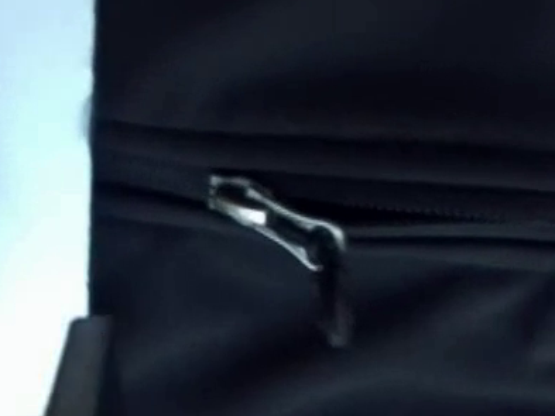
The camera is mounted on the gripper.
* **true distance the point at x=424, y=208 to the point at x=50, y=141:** 0.07 metres
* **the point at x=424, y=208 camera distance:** 0.20 metres
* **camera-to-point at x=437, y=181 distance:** 0.20 metres
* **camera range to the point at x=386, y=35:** 0.19 metres
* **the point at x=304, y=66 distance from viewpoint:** 0.20 metres
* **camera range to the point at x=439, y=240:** 0.21 metres
